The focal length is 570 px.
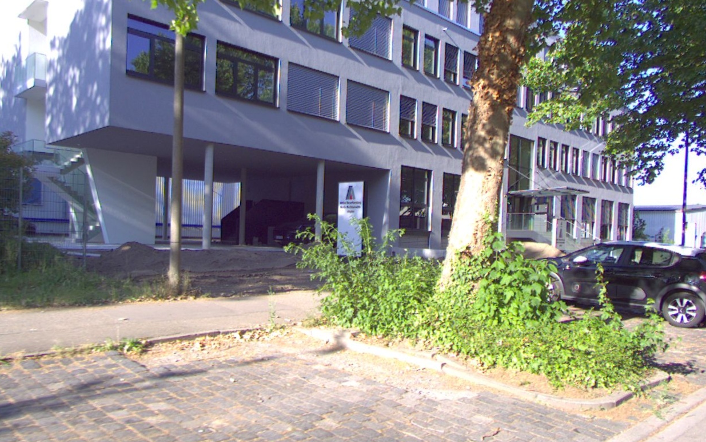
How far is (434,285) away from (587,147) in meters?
40.3

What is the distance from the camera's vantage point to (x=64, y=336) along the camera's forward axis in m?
6.07

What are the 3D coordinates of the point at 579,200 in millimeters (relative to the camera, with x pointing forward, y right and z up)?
(43242, 16071, 1365)

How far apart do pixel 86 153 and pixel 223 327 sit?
58.8ft

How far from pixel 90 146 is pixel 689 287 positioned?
66.8ft

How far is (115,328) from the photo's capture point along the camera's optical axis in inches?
261

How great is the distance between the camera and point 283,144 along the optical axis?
22.4 meters

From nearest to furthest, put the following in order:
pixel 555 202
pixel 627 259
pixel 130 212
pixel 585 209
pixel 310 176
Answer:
pixel 627 259 → pixel 130 212 → pixel 310 176 → pixel 555 202 → pixel 585 209

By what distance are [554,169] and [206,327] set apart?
36.6 metres

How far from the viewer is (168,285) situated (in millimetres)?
9374

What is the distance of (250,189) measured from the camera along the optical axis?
34.8m

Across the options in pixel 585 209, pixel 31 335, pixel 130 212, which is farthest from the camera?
pixel 585 209

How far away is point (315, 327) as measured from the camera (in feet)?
24.5

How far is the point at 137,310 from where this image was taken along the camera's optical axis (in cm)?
788

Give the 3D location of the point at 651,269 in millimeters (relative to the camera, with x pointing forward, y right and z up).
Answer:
(11653, 5652, -911)

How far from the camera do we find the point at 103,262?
44.4ft

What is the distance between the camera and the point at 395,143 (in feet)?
90.5

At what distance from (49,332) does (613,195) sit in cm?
4805

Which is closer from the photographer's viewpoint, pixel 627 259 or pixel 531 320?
pixel 531 320

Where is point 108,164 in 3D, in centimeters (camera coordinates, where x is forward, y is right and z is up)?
(2263, -1015, 226)

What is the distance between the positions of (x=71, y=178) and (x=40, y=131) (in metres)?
2.30

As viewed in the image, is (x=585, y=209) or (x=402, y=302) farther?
(x=585, y=209)

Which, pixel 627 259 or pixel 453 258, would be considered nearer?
pixel 453 258
